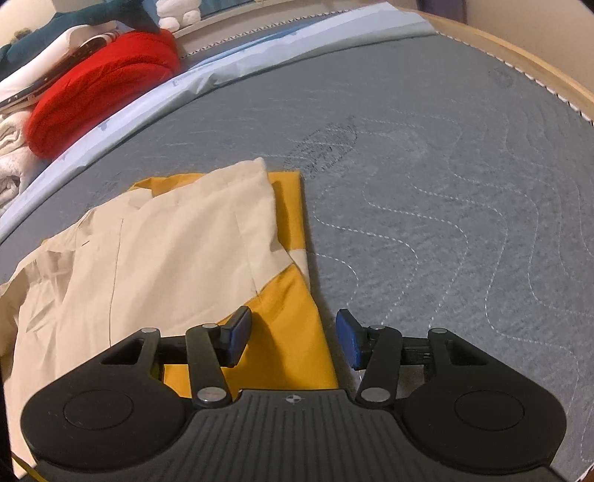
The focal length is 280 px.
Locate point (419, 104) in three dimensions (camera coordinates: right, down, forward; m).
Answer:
(0.178, -0.200, 0.339)

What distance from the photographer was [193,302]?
0.156 metres

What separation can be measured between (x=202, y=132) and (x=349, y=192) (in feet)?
0.985

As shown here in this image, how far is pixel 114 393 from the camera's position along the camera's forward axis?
0.155 feet

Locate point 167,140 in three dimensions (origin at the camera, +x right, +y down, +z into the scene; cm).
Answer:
(-23.9, -18.8, 45.1)

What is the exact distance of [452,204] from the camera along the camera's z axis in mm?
226

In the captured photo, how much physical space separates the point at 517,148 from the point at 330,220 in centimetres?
26.4

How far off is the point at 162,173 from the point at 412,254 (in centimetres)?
35.8

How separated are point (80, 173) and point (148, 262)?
62.8cm

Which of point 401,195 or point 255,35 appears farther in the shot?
point 255,35

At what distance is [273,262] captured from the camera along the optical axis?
0.527 ft

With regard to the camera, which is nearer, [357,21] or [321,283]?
[321,283]

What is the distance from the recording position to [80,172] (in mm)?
543

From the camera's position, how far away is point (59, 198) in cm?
49.6

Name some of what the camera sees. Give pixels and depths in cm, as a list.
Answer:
- bare mattress [445,185]: 24.0 cm

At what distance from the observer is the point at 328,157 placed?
30.1 centimetres

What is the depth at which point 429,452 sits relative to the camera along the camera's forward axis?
0.120 feet

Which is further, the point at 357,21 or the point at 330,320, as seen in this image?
the point at 357,21
